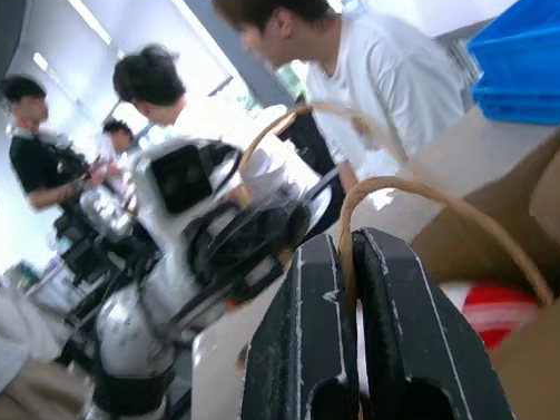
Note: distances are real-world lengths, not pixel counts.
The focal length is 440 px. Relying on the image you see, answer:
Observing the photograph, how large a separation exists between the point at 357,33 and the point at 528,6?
0.369 metres

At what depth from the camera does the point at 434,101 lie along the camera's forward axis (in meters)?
0.880

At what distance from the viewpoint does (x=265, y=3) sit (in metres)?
0.870

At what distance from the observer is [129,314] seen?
1.120ft

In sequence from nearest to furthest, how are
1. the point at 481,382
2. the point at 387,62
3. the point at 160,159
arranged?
the point at 481,382, the point at 160,159, the point at 387,62

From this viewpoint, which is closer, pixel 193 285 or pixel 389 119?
pixel 193 285

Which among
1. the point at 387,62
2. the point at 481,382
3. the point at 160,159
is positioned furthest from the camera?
the point at 387,62

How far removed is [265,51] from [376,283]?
94.1cm

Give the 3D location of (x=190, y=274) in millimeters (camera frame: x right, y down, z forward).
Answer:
(-54, 39, 271)

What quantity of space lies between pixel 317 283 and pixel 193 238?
20.8 centimetres

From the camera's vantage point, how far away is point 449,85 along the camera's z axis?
883mm

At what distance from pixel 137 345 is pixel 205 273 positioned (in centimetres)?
12.5

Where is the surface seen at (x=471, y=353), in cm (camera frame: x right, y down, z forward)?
(2.7, 2.0, 6.1)

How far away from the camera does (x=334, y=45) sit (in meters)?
0.936

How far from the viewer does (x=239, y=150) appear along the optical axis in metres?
0.303

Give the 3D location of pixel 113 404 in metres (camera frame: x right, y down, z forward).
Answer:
(-0.132, 0.155, 0.357)

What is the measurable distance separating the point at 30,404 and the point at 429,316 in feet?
3.598

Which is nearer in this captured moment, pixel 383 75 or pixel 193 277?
pixel 193 277

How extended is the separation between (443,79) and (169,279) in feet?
2.564

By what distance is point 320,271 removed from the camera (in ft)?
0.246

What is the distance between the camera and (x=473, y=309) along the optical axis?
255mm

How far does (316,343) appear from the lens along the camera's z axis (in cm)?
6.1

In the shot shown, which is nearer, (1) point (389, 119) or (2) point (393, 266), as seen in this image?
(2) point (393, 266)
